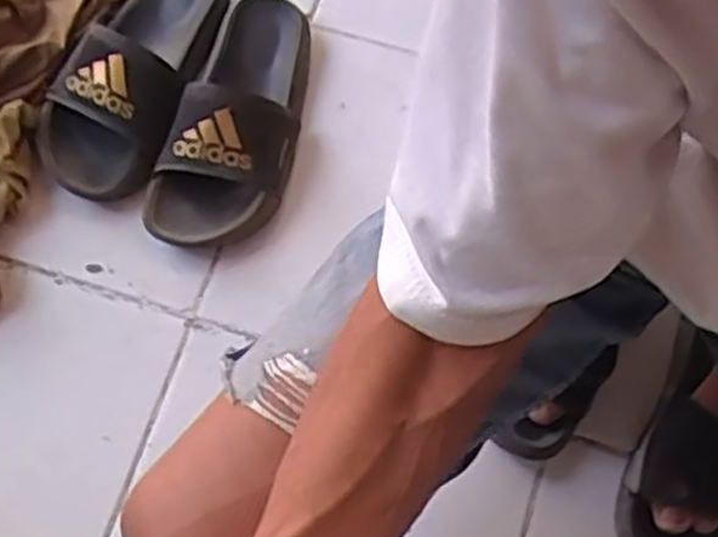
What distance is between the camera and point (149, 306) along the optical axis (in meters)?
0.752

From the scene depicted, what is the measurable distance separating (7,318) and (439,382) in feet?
1.625

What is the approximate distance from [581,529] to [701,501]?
9.3 centimetres

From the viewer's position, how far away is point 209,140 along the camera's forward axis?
0.731 metres

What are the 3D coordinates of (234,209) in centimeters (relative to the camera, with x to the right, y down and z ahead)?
(-10.7, -4.9, 73.9)

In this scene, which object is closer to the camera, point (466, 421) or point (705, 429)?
point (466, 421)

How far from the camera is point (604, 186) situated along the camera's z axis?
303 millimetres

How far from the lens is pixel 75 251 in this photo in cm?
75.6

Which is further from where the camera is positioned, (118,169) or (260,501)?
(118,169)

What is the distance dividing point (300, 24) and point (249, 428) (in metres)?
0.495

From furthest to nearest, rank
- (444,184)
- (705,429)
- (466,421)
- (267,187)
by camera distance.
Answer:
(267,187), (705,429), (466,421), (444,184)

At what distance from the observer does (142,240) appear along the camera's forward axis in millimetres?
764

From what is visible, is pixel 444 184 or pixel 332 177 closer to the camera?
pixel 444 184

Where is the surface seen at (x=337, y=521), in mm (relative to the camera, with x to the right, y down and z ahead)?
(-10, 110, 365)

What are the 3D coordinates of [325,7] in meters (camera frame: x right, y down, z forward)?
(-0.035, -0.250, 0.868)

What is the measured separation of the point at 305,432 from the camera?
1.252 feet

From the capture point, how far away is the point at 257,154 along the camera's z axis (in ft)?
2.427

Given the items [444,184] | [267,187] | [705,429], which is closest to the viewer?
[444,184]

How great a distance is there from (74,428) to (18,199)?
20.7cm

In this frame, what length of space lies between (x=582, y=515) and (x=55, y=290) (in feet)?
1.600

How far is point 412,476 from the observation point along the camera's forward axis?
378 millimetres

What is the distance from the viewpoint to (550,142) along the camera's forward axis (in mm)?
284

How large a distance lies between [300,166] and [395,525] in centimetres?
46.0
